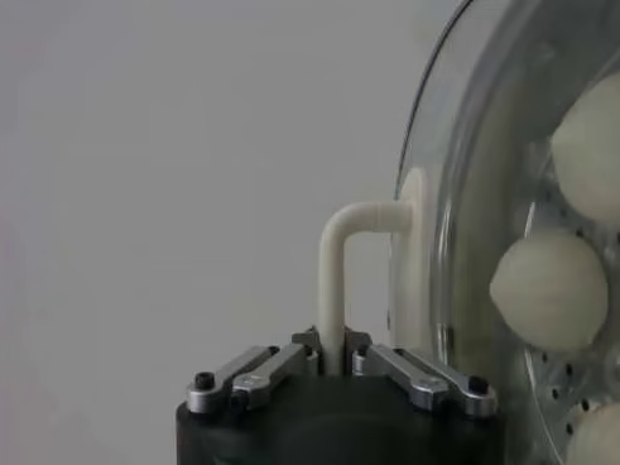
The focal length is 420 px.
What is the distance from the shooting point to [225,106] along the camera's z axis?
1.772ft

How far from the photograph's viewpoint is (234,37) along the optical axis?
547mm

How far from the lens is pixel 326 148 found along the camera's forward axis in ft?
1.769

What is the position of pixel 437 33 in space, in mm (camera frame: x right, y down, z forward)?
(174, -271, 562)

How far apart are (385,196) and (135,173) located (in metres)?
0.323

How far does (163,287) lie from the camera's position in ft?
1.712

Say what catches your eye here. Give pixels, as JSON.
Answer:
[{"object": "handle", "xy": [344, 239]}, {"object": "glass", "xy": [464, 190]}]

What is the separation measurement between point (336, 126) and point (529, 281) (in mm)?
342

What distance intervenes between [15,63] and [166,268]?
32.3 centimetres

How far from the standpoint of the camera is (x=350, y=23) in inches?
21.93

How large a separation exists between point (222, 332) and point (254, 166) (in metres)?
0.214

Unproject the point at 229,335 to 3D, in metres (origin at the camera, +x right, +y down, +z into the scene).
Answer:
(-0.100, 0.128, 0.517)

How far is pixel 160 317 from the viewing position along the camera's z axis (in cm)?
51.7

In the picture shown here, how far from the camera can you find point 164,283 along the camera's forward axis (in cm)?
52.3

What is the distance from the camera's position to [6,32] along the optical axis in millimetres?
531
